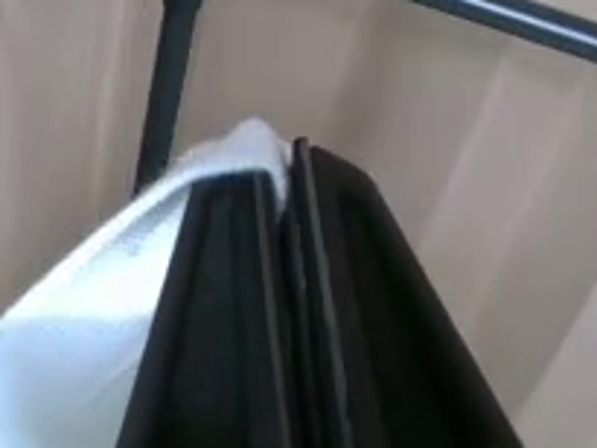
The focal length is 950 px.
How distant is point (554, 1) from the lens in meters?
0.718

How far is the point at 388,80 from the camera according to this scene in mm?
831

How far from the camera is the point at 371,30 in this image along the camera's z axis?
2.686ft

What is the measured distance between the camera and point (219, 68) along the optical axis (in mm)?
814

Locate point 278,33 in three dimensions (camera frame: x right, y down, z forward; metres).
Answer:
(-0.019, -0.162, 0.802)

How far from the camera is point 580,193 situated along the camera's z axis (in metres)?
0.834

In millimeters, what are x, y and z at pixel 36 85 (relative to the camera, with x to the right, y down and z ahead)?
(-254, -135, 896)

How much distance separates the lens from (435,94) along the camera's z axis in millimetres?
808

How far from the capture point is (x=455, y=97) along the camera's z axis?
2.619 feet

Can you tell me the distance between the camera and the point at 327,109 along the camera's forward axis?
0.881 m

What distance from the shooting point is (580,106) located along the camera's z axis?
79.2 cm

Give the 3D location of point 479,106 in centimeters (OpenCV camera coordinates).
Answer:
(14.6, -9.7, 79.0)
